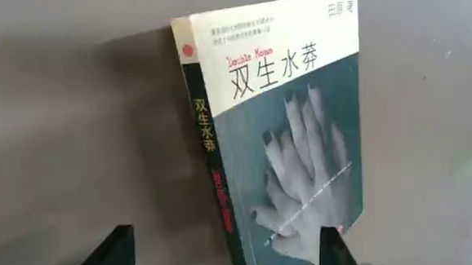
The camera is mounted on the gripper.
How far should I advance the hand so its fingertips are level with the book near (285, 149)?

0.057 m along the approach axis.

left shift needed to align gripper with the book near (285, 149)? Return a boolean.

false

